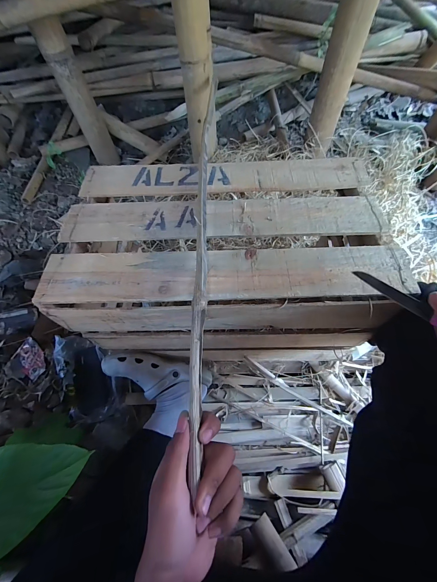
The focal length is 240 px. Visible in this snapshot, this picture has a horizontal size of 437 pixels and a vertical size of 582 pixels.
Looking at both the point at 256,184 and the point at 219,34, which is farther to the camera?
the point at 219,34

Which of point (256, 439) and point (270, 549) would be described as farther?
point (256, 439)

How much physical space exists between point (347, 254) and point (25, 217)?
1.127 meters

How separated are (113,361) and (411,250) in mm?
931

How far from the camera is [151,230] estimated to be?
439mm

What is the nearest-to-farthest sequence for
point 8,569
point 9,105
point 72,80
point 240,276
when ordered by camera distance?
point 240,276, point 8,569, point 72,80, point 9,105

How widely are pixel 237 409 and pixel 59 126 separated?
1394 millimetres

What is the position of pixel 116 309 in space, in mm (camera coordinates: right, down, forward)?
(-164, 30, 394)

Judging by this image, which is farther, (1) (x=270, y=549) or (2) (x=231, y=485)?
(1) (x=270, y=549)

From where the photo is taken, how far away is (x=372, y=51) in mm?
1094

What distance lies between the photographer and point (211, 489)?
21.6cm

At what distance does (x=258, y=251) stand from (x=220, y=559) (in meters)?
0.543

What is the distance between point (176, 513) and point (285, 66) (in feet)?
4.522

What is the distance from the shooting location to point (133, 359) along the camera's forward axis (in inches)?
22.72

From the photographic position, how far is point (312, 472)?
1.894 ft

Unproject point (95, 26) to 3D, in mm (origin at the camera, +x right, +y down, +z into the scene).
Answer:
(-546, -1176, 1088)

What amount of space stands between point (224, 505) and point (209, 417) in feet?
0.240

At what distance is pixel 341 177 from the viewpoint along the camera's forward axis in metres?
0.499

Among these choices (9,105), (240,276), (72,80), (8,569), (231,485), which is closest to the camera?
(231,485)

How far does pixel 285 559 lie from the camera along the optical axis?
1.538 ft

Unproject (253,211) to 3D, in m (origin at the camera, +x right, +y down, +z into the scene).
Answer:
(0.066, -0.148, 0.455)

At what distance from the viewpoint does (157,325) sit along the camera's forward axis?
446mm

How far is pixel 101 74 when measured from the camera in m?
1.065
